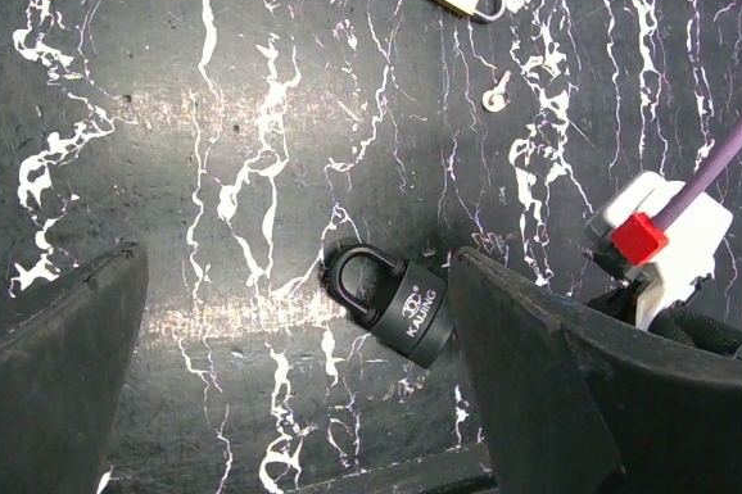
The side-to-side move that centers the gripper on the black padlock at <407, 320> is 66 millimeters to the right.
Looking down the gripper's axis, the fingertips are behind the black padlock at <407, 320> by 77 millimeters.
